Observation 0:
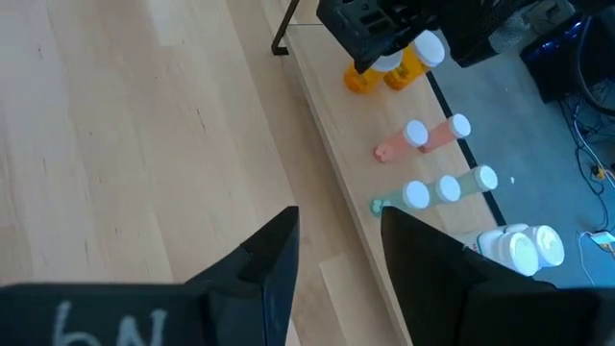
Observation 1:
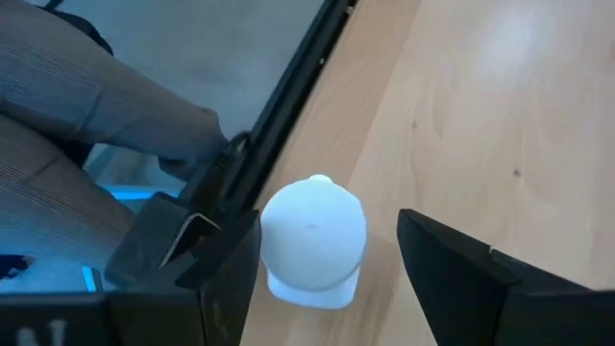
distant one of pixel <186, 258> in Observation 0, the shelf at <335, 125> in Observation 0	shelf at <335, 125> in Observation 0
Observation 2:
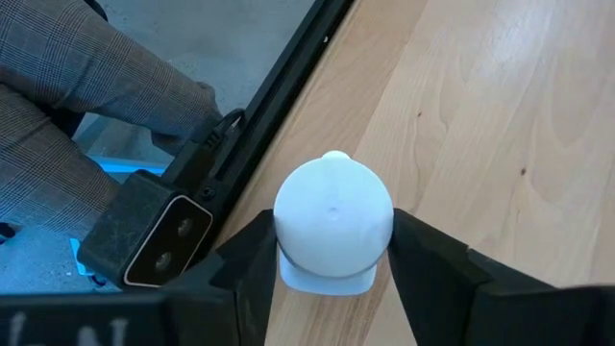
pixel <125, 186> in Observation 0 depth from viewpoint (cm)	29.0
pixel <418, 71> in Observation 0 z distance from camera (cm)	37.4
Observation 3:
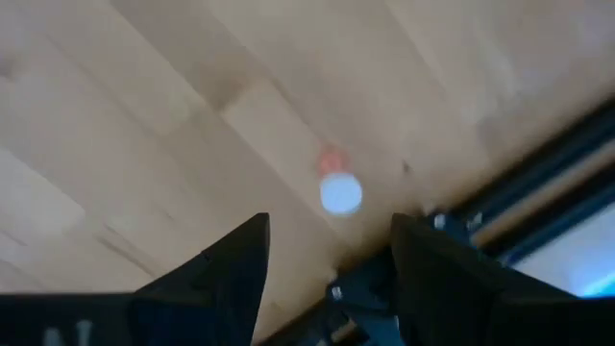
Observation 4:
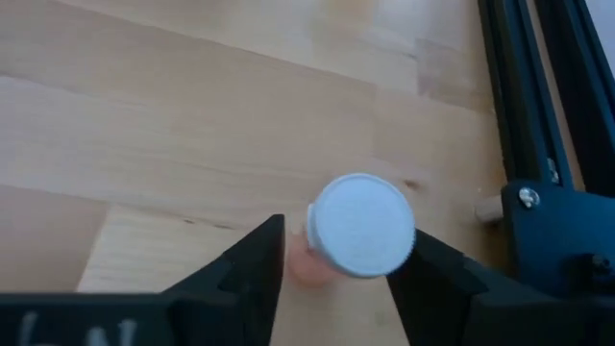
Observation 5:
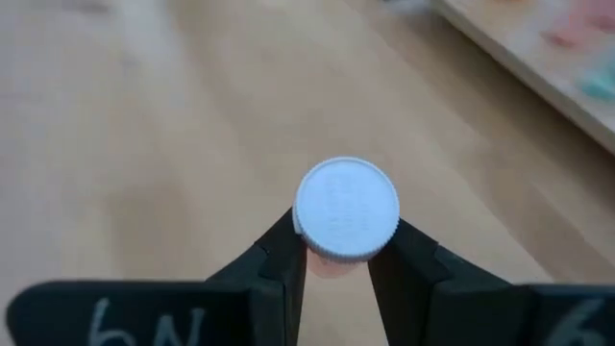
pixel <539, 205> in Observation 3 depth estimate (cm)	26.5
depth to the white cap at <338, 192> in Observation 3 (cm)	19.8
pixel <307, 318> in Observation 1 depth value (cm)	17.8
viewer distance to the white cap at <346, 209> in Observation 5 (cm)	7.4
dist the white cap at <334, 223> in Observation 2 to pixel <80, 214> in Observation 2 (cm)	48.2
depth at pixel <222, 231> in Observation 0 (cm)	31.2
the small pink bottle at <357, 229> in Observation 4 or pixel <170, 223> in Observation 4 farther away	pixel <170, 223> in Observation 4
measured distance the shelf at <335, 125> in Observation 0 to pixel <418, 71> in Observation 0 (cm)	12.3
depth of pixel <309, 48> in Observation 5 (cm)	30.4
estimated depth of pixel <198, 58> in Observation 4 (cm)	15.8
